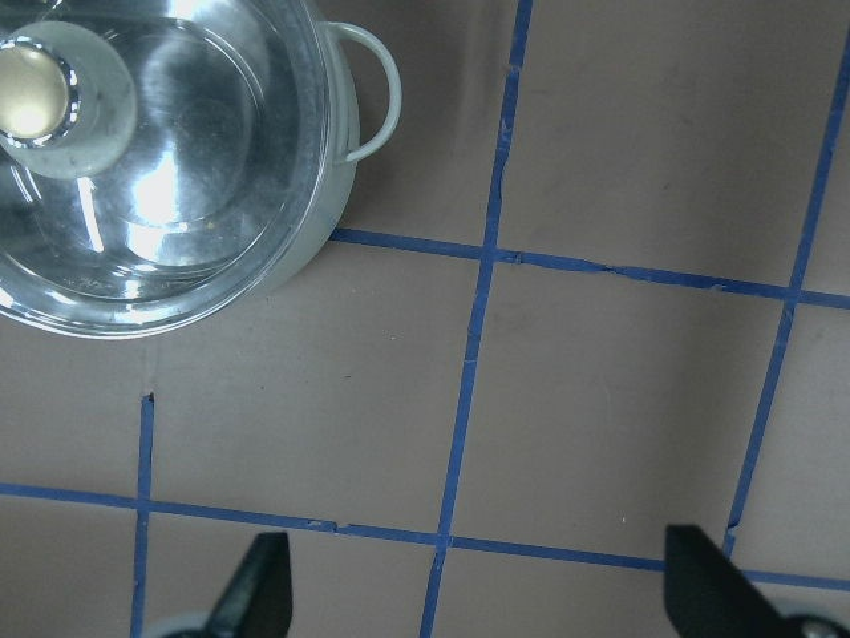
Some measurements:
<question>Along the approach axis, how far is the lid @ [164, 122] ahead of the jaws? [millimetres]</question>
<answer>239</answer>
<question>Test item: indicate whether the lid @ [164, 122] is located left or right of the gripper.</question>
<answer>left</answer>
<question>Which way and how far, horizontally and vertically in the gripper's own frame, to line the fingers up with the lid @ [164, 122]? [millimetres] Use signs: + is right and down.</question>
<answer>-176, -153</answer>
